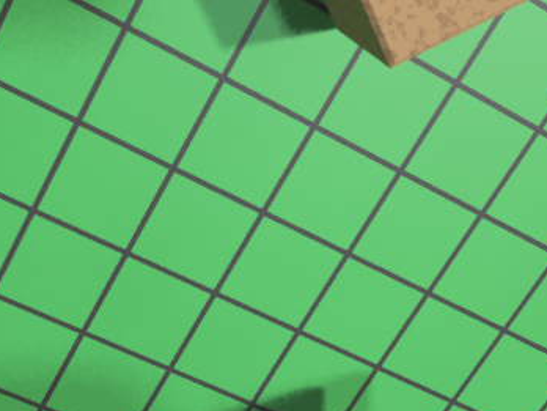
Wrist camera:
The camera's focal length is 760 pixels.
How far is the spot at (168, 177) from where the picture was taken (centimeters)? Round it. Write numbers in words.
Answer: fourteen centimetres
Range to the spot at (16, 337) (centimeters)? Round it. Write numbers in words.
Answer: fifteen centimetres
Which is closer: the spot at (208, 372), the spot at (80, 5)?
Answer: the spot at (80, 5)
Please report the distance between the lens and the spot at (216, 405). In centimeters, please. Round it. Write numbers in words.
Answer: sixteen centimetres
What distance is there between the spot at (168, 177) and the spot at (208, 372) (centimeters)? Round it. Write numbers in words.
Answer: four centimetres
